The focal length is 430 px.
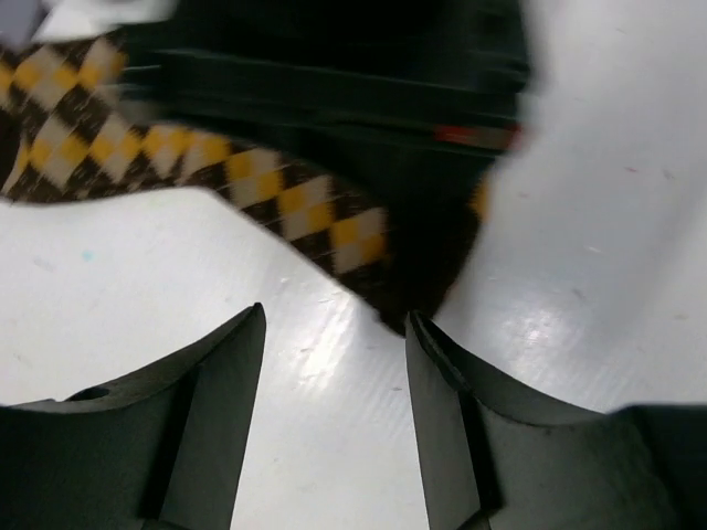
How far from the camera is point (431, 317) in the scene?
0.19 m

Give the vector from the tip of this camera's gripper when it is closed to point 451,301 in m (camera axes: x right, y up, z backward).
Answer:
(0.052, 0.002, -0.051)

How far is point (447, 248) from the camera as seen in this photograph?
18.4 centimetres

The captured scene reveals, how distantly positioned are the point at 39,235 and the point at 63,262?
0.02 metres

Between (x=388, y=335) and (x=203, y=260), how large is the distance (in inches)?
4.14

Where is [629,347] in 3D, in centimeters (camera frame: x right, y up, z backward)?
(11.9, -3.4, -18.4)

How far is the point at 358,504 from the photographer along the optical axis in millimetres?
224

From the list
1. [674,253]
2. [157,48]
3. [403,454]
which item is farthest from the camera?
[403,454]

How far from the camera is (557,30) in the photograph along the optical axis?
17.7 centimetres

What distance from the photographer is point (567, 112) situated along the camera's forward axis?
0.590 feet

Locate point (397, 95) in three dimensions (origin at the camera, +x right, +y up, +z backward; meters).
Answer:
(0.010, 0.037, -0.092)

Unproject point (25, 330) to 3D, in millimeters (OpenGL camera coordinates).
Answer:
(-203, -39, -267)

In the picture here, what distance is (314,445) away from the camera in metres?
0.23

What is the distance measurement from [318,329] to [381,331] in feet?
0.11

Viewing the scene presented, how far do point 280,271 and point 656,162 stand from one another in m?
0.17

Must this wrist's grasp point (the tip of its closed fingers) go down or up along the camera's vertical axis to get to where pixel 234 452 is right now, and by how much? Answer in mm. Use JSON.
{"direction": "down", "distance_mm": 31}

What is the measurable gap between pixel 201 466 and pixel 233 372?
1.02 inches

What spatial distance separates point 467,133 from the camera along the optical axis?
101 mm

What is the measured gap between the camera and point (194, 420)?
8.4 cm

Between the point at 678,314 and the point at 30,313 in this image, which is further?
the point at 30,313

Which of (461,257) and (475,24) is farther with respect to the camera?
(461,257)

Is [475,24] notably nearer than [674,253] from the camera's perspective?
Yes

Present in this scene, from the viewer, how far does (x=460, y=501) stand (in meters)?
0.08

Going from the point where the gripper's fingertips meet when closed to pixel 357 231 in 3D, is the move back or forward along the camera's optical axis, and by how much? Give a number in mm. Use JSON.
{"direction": "forward", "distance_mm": 51}

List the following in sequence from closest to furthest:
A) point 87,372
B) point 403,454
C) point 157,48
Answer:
1. point 157,48
2. point 403,454
3. point 87,372

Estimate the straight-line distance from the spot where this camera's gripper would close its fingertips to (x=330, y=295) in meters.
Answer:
0.07

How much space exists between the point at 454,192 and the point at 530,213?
1.94 inches
